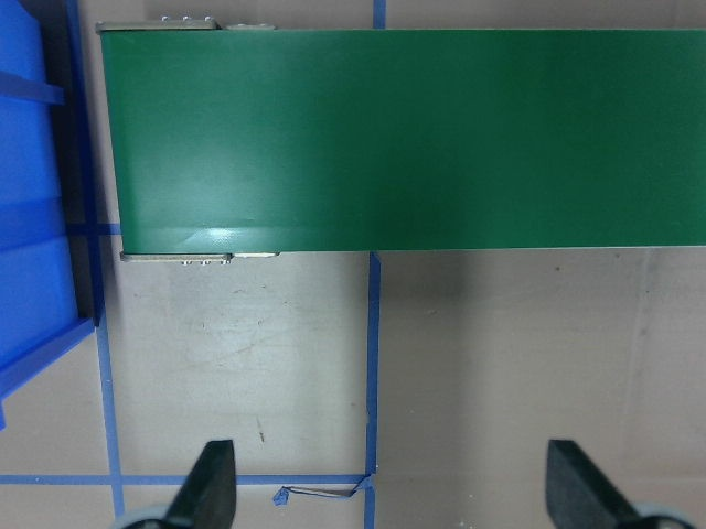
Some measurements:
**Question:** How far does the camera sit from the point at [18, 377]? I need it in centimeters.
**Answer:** Approximately 34.4 centimeters.

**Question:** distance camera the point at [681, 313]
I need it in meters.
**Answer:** Approximately 0.458 meters.

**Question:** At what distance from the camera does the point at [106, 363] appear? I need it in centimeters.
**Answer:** Approximately 45.5 centimeters.

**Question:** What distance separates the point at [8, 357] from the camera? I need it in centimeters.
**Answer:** Approximately 34.6 centimeters.

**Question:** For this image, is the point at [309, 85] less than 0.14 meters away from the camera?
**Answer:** No.

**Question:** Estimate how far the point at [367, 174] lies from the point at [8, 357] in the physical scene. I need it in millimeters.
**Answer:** Approximately 276 millimeters.

